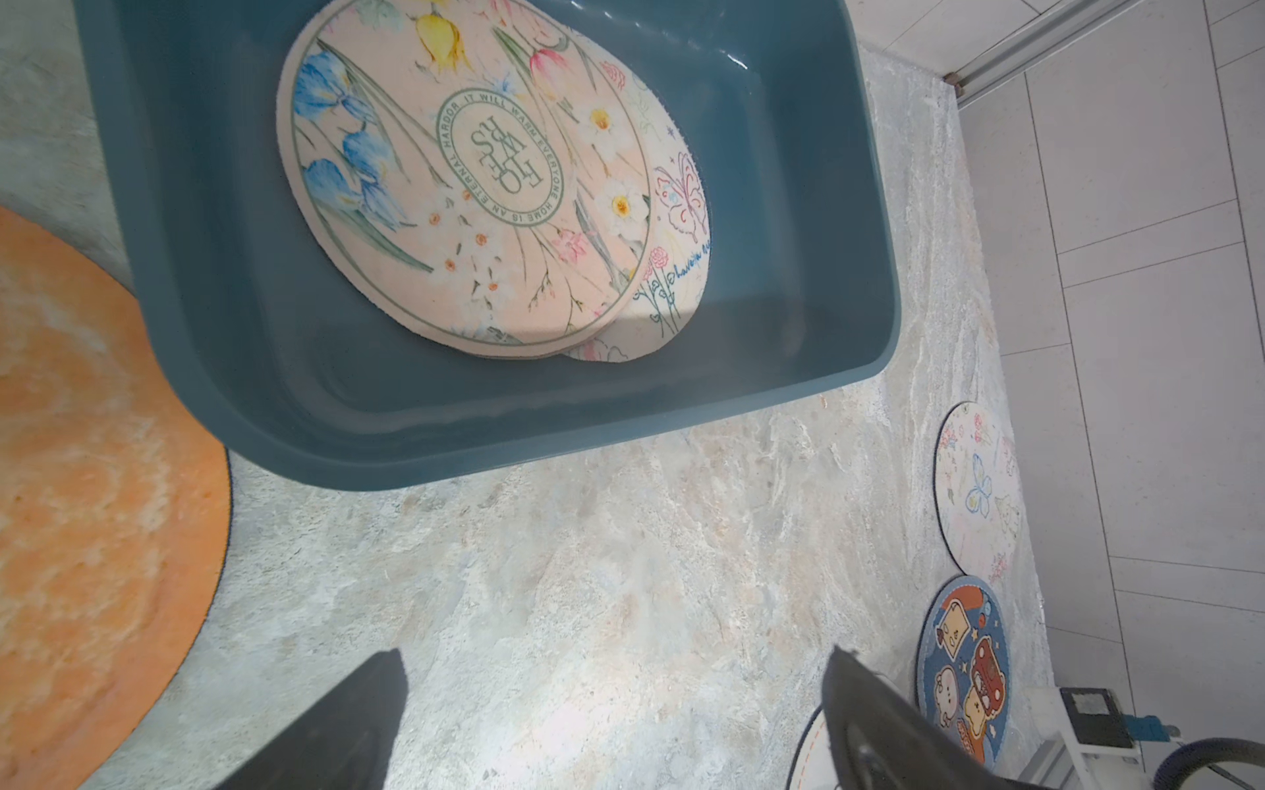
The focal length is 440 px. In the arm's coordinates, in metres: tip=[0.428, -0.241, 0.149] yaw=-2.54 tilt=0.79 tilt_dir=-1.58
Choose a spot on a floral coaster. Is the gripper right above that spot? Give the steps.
Floral coaster: at (479, 179)
Spot straight below the gripper: (479, 561)
Error right in the picture: about -0.012 m
Error up in the picture: about 0.164 m
Picture right, in the arm's axes = (cos(yaw), sin(yaw)) = (cos(-2.54), sin(-2.54)) = (-0.824, -0.566)
Picture up, in the arm's axes = (-sin(yaw), cos(yaw)) = (0.566, -0.824)
Move = error right * picture right + error up * picture up = -0.012 * (-0.824, -0.566) + 0.164 * (0.566, -0.824) = (0.103, -0.128) m
Target = tip + move = (0.428, -0.241) + (0.103, -0.128) = (0.531, -0.369) m
Distance to move = sqrt(0.103^2 + (-0.128)^2) = 0.164 m
Lined up (within 0.02 m)? 0.164 >= 0.02, so no
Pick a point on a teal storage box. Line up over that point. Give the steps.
Teal storage box: at (879, 205)
Spot straight below the gripper: (479, 561)
Error right in the picture: about 0.213 m
Error up in the picture: about 0.190 m
Picture right, in the arm's axes = (cos(yaw), sin(yaw)) = (cos(-2.54), sin(-2.54)) = (-0.824, -0.566)
Picture up, in the arm's axes = (-sin(yaw), cos(yaw)) = (0.566, -0.824)
Move = error right * picture right + error up * picture up = 0.213 * (-0.824, -0.566) + 0.190 * (0.566, -0.824) = (-0.068, -0.277) m
Target = tip + move = (0.428, -0.241) + (-0.068, -0.277) = (0.360, -0.518) m
Distance to move = sqrt((-0.068)^2 + (-0.277)^2) = 0.285 m
Lined up already (within 0.02 m)? 0.285 >= 0.02, so no
